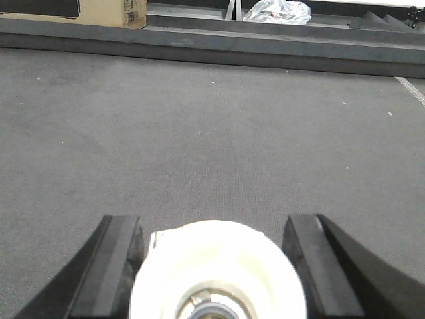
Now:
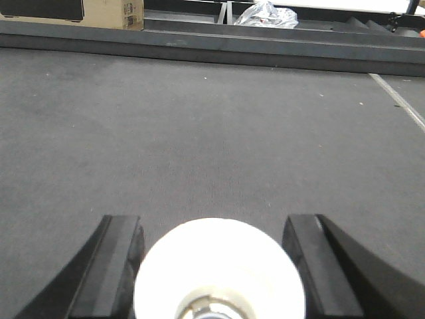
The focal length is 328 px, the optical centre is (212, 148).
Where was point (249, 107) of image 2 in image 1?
[262, 117]
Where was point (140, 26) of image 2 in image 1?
[142, 23]
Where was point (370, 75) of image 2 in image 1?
[396, 79]
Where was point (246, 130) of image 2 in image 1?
[260, 146]
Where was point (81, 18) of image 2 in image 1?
[77, 15]
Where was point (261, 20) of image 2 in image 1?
[272, 15]
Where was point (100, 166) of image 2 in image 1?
[91, 192]
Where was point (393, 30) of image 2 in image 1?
[413, 26]
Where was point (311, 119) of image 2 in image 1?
[334, 133]
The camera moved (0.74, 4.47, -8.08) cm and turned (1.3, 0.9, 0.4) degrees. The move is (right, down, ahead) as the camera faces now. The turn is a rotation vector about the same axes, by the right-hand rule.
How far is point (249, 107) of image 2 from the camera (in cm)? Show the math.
In image 1: (262, 117)
Lens distortion: small
With the camera's turn undone = (262, 117) rotated by (-1.3, -0.9, -0.4) degrees = (256, 124)
Parallax in y = 124 - 107 = 17 px
Pixels from centre = 124 - 148 = -24 px
Depth = (focal length * move down - pixels from centre * move ahead) / parallax = (328 * 4.47 - (-24) * (-8.08)) / 17 = (1466.16 - 193.92) / 17 = 1272.24 / 17 = 74.8 cm
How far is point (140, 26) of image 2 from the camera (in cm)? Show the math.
In image 1: (142, 23)
Lens distortion: small
With the camera's turn undone = (142, 23) rotated by (-1.3, -0.9, -0.4) degrees = (136, 32)
Parallax in y = 32 - 26 = 6 px, too small to triangulate
Depth: about 106.5 cm
